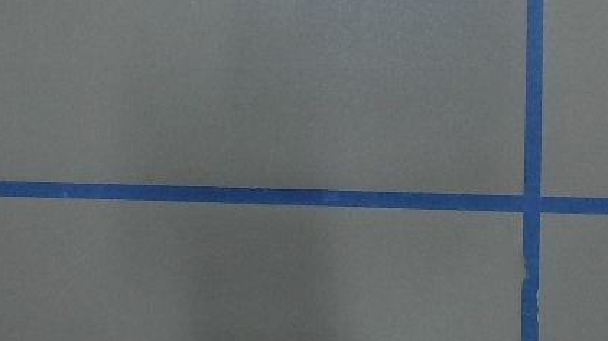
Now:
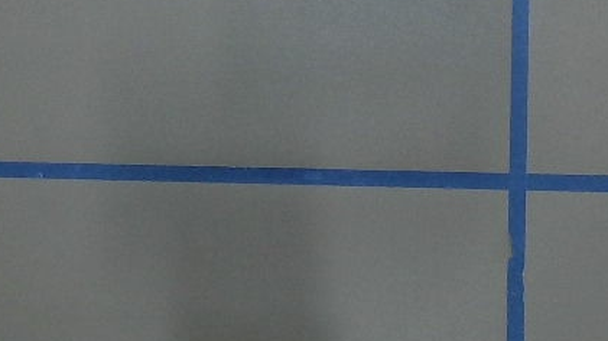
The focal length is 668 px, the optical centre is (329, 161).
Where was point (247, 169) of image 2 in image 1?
[266, 190]
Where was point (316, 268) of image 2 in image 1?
[334, 287]
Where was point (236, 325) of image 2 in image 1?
out of view
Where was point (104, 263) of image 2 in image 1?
[126, 281]
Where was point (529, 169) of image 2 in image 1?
[543, 192]
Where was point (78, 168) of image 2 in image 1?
[102, 188]
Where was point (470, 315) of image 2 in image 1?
[484, 335]
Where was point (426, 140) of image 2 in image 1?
[442, 163]
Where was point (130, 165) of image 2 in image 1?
[152, 185]
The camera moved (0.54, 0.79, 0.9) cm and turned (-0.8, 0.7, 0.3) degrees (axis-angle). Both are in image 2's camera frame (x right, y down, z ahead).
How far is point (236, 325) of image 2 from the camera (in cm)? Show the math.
In image 1: out of view, so can't triangulate
Depth ≈ 39.9 cm
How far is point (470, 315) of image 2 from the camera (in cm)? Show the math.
In image 1: (484, 335)
Lens distortion: small
Corrected for the turn = (484, 335) rotated by (0.8, -0.7, -0.3) degrees = (476, 324)
Parallax in y = 324 - 315 = 9 px, too small to triangulate
Depth ≈ 39.2 cm
